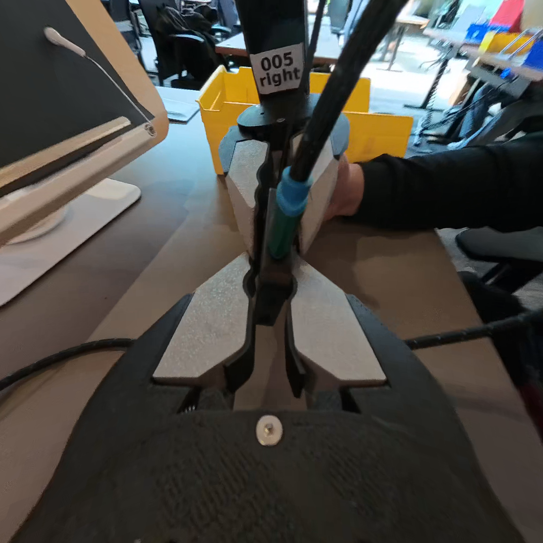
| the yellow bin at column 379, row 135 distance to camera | 31.0 cm |
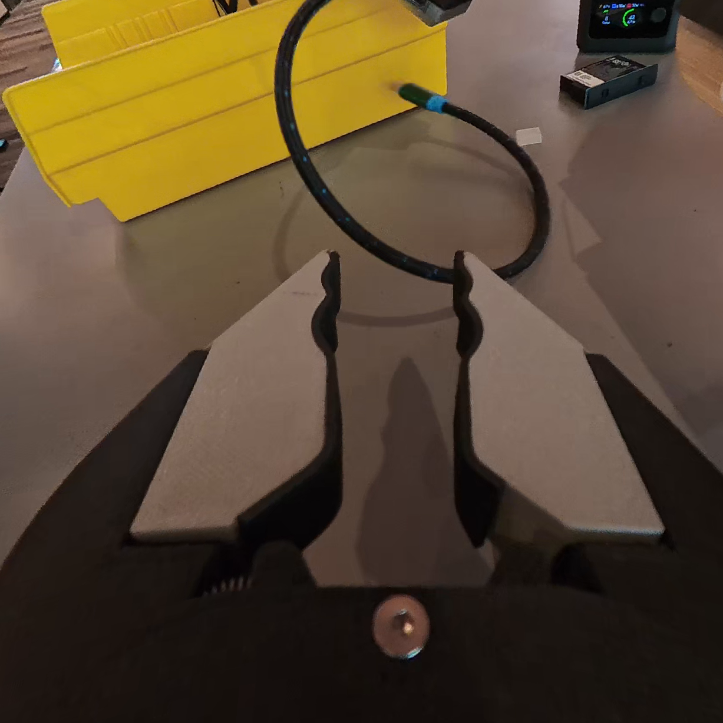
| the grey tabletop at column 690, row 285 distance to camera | 20.3 cm |
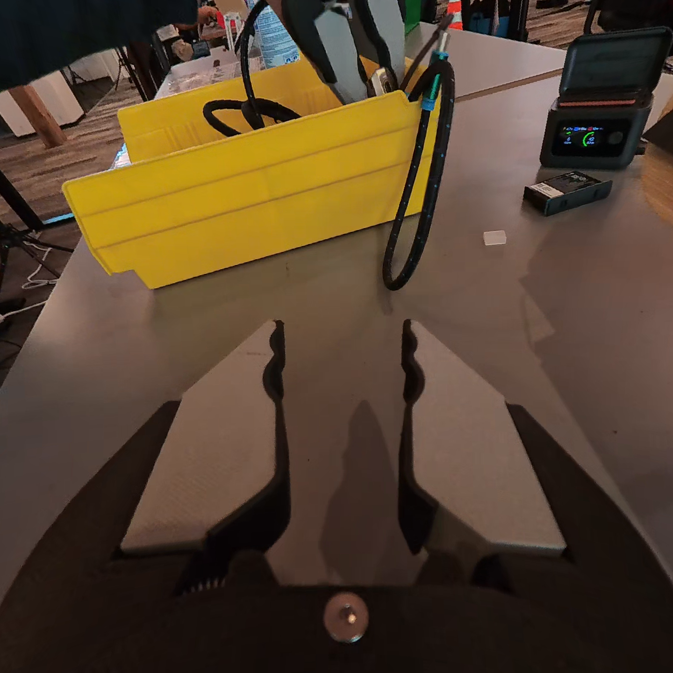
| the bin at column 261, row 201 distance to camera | 31.0 cm |
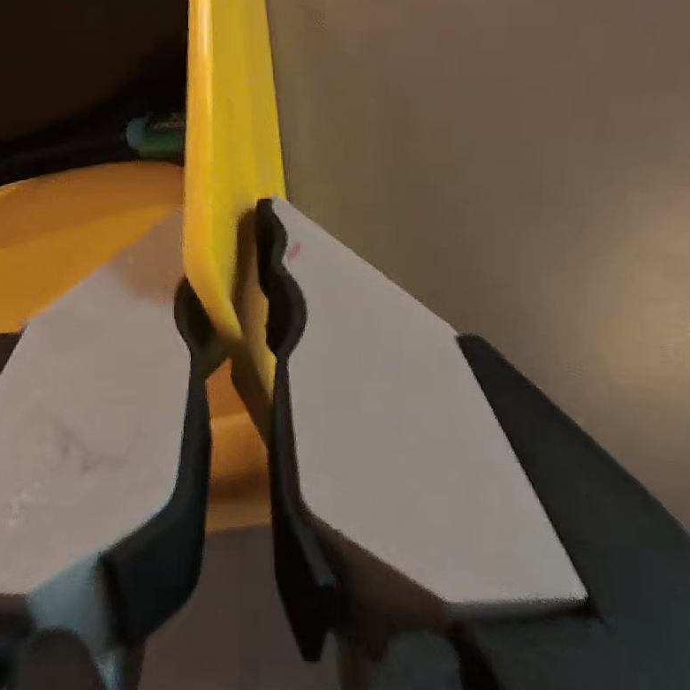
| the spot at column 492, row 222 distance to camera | 21.4 cm |
